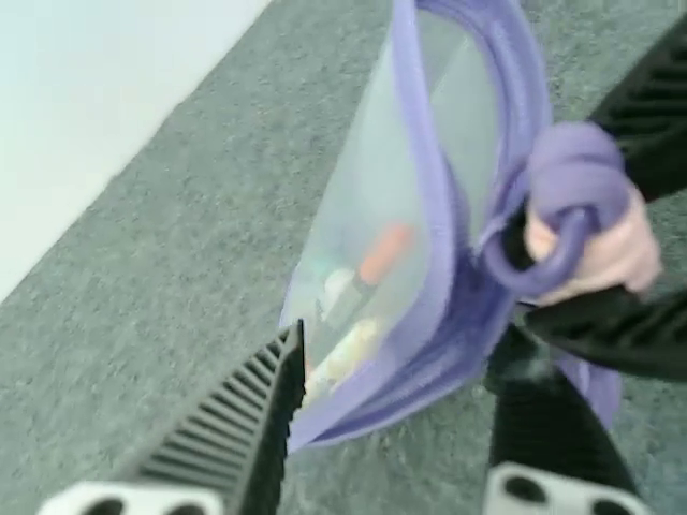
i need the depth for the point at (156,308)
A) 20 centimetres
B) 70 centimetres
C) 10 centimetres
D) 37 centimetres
D
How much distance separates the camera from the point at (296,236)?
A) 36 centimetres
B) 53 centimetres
A
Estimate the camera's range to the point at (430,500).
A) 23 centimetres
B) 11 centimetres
A
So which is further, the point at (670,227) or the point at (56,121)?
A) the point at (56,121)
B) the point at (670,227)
A
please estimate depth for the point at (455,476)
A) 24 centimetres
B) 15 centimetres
A
